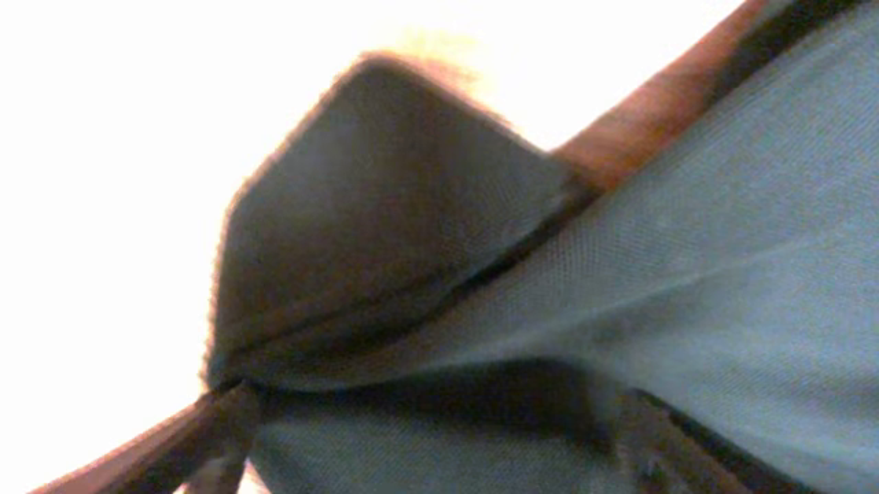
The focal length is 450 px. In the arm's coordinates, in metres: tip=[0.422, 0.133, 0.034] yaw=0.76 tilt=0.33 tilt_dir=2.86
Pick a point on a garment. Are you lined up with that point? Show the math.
Garment: at (691, 295)
Where the gripper would land: (448, 371)
Gap right in the picture ~ 0.057 m
Gap up in the picture ~ 0.020 m
Picture right, in the arm's axes = (cos(yaw), sin(yaw)) = (cos(0.76), sin(0.76)) = (0.725, 0.689)
Picture up, in the arm's axes = (-sin(yaw), cos(yaw)) = (-0.689, 0.725)
Move = gap right * picture right + gap up * picture up = 0.057 * (0.725, 0.689) + 0.020 * (-0.689, 0.725) = (0.028, 0.054) m
Target = tip + move = (0.422, 0.133) + (0.028, 0.054) = (0.450, 0.187) m
Distance to move = sqrt(0.028**2 + 0.054**2) = 0.061 m
Lined up (within 0.02 m)? 0.061 >= 0.02, so no
